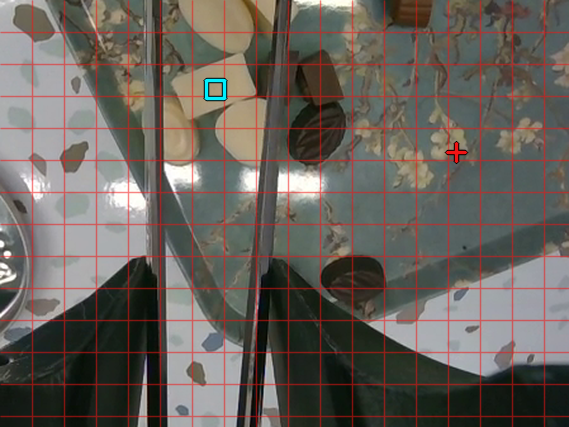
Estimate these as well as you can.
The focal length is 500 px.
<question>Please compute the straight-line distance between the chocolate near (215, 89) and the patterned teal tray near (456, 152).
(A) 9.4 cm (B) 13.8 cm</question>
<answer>B</answer>
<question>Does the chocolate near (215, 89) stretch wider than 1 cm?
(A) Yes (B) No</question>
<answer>A</answer>
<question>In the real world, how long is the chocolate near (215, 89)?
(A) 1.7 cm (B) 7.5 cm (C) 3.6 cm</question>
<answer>C</answer>
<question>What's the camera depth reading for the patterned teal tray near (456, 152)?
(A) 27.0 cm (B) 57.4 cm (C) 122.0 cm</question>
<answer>A</answer>
